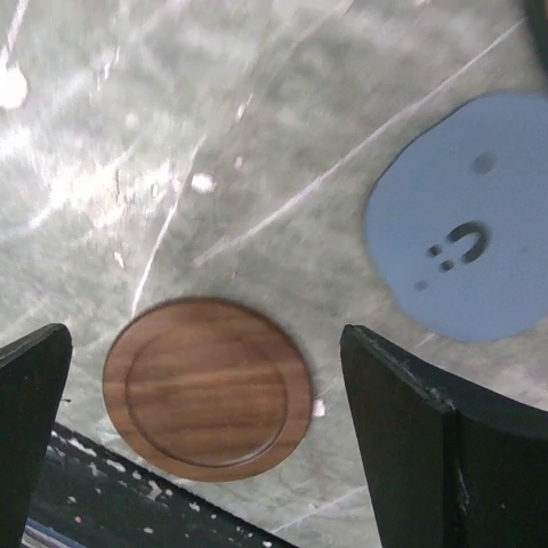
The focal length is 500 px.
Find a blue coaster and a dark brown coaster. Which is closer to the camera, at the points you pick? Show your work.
Blue coaster: at (494, 200), depth ≈ 17.3 cm
Dark brown coaster: at (206, 373), depth ≈ 20.9 cm
Comparison: 17.3 < 20.9
Closer to the camera: blue coaster
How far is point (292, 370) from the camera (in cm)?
20.3
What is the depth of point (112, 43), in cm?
17.2
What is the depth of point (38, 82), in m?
0.180
